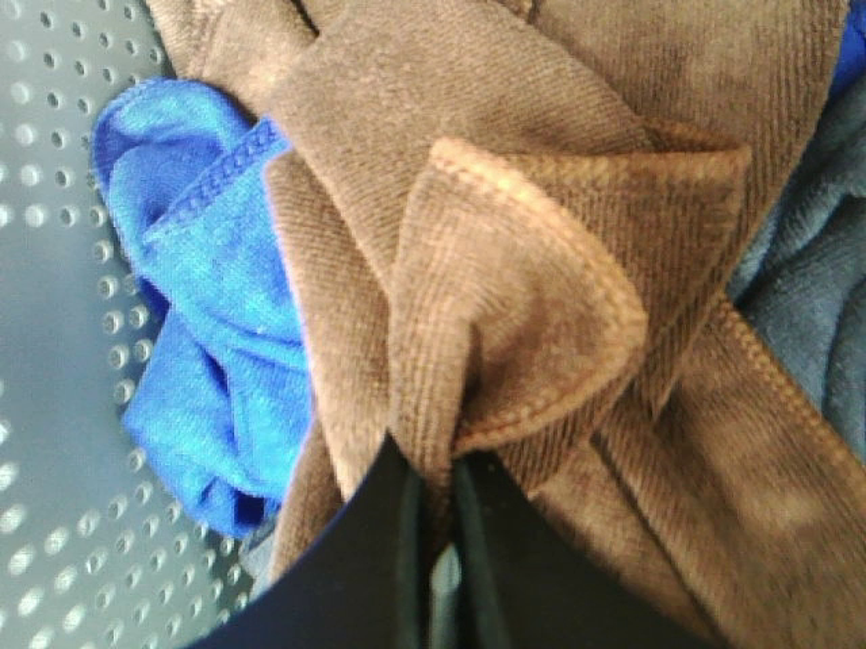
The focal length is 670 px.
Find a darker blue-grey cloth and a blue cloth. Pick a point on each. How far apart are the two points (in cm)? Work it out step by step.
Darker blue-grey cloth: at (812, 298), depth ≈ 14.9 cm
Blue cloth: at (203, 340), depth ≈ 18.4 cm
Difference in the image plane ≈ 14.7 cm
Depth difference = 18.4 − 14.9 = 3.5 cm
Distance = √(difference in the image plane² + depth difference²) = √(14.7² + 3.5²) = 15.1 cm
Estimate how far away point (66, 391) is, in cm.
17.3
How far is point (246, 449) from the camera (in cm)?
18.7
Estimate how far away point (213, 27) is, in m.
0.193
